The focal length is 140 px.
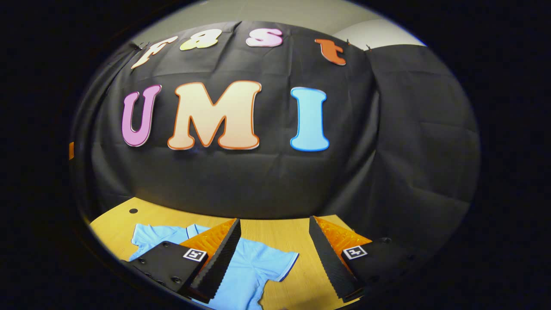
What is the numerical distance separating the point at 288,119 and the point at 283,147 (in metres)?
0.123

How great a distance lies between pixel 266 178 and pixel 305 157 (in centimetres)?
17.1

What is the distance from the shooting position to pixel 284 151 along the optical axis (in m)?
0.498

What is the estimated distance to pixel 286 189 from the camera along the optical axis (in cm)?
52.3

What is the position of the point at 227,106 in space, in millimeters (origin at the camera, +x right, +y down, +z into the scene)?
(-175, -212, 442)

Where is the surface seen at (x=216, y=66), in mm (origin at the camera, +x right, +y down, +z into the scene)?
(-261, -454, 426)

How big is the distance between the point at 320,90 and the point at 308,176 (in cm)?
43.1

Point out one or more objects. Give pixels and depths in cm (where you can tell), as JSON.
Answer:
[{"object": "table", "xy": [275, 230], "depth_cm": 45.6}, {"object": "shirt", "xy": [254, 269]}]

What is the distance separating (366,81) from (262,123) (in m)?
0.722

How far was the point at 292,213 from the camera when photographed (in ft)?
1.817

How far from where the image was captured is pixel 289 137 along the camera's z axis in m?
0.499

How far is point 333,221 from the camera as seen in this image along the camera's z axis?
0.512 meters

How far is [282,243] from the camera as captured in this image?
381 millimetres

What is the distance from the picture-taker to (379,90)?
1.897 ft

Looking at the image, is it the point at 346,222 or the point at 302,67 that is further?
the point at 346,222

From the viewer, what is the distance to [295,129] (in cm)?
50.3

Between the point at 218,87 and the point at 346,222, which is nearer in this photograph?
the point at 218,87
